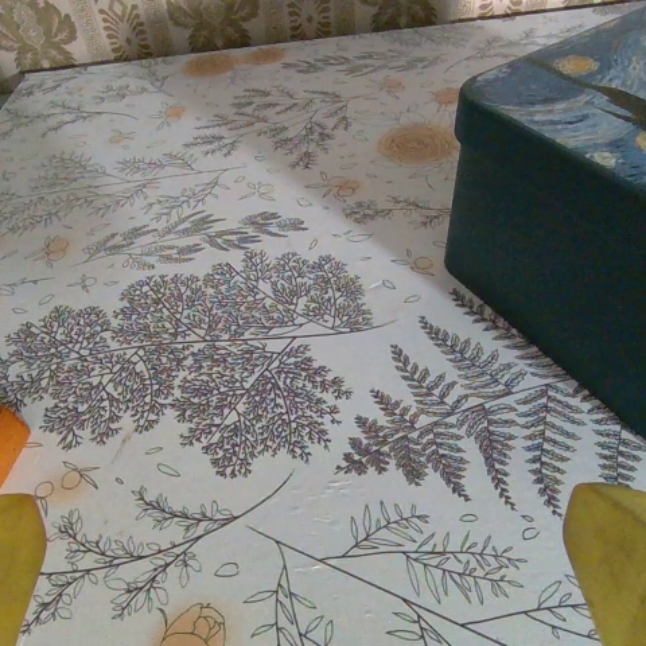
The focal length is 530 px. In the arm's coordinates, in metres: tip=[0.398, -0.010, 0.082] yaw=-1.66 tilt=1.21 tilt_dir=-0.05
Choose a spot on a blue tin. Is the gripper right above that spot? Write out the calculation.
Blue tin: pixel (584, 256)
Spot straight below the gripper: (327, 615)
Error right in the picture ≈ 0.081 m
Error up in the picture ≈ 0.079 m
Picture right, in the arm's axes = (cos(yaw), sin(yaw)) = (cos(-1.66), sin(-1.66)) = (-0.089, -0.996)
Picture up, in the arm's axes = (-sin(yaw), cos(yaw)) = (0.996, -0.089)
Move = error right × picture right + error up × picture up = 0.081 × (-0.089, -0.996) + 0.079 × (0.996, -0.089) = (0.071, -0.088) m
New position = tip + move = (0.398, -0.010) + (0.071, -0.088) = (0.469, -0.098) m
Distance to move = √(0.071² + (-0.088)²) = 0.113 m
Lined up (within 0.02 m)? 0.113 ≥ 0.02, so no
